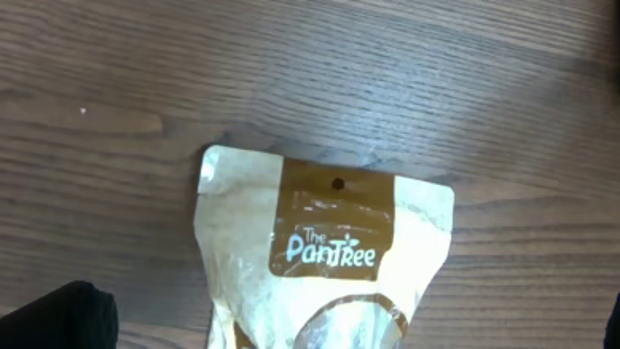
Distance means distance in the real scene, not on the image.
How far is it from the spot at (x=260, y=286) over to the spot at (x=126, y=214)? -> 9.2 cm.
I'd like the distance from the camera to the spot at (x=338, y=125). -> 31.9 cm.
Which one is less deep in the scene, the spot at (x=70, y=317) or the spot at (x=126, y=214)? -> The spot at (x=70, y=317).
